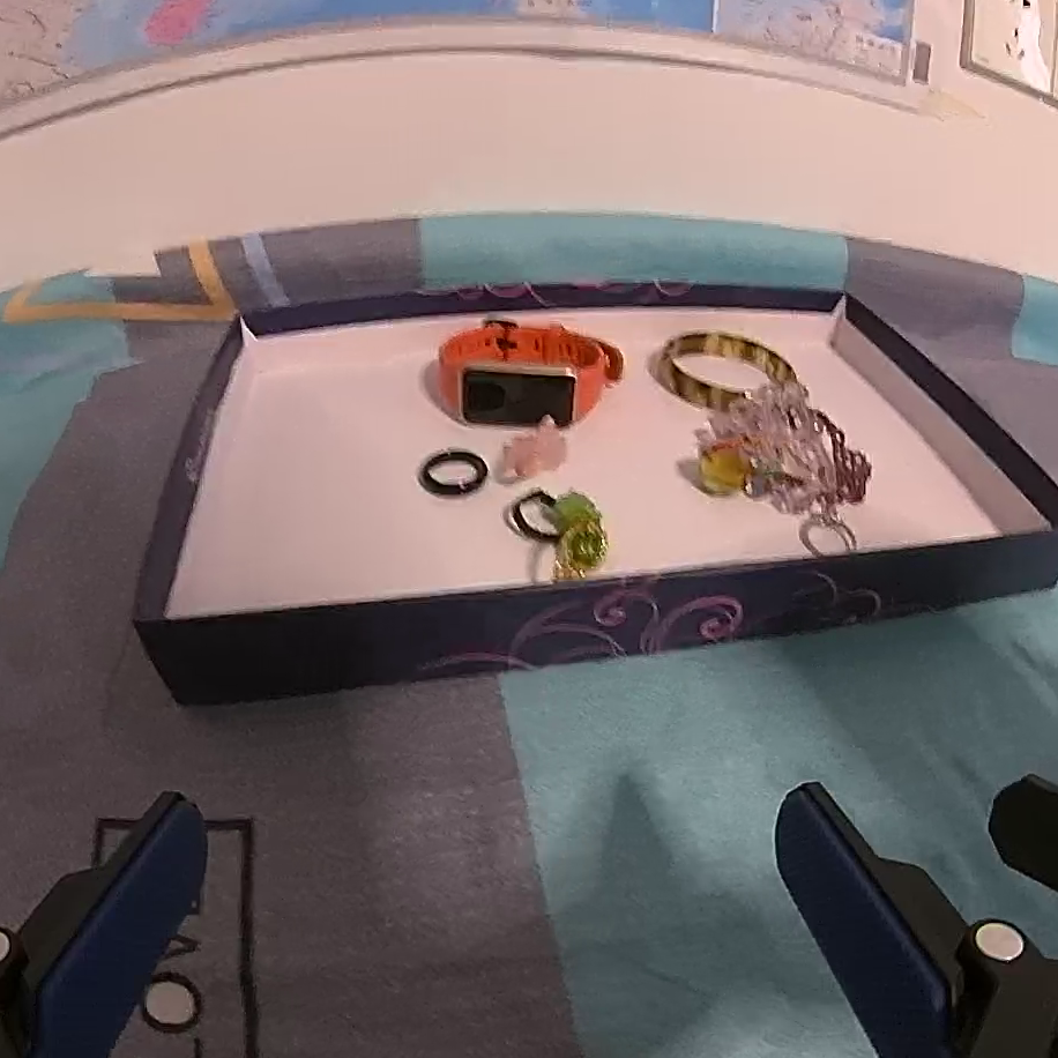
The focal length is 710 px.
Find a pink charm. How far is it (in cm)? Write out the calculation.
Position in the image: (539, 449)
Opposite edges: (500, 476), (561, 435)
Size in the image = √((561 - 500)² + (476 - 435)²) = 73 px
Physical size ≈ 2.6 cm
Distance from the camera = focal length · physical size / size in the image = 710 · 2.6 / 73 = 25.3 cm
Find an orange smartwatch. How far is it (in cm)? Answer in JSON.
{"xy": [500, 371], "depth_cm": 24.3}
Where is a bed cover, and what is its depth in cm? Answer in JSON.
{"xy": [514, 1043], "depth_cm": 11.6}
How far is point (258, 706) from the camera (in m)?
0.173
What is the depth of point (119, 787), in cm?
15.4
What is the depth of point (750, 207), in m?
0.350
